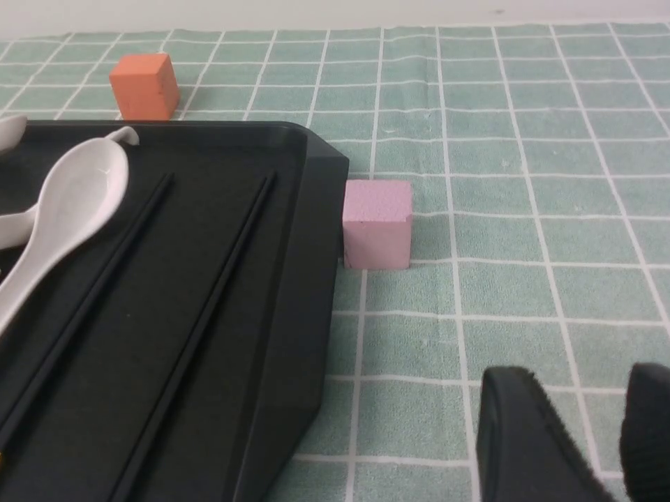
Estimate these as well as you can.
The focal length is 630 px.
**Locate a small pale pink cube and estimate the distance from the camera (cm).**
377,223, 31.4 cm

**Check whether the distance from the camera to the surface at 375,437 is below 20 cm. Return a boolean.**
False

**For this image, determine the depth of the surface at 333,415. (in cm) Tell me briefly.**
The depth is 26.4 cm.

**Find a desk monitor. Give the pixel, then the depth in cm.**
This image doesn't seem to have a desk monitor in it.

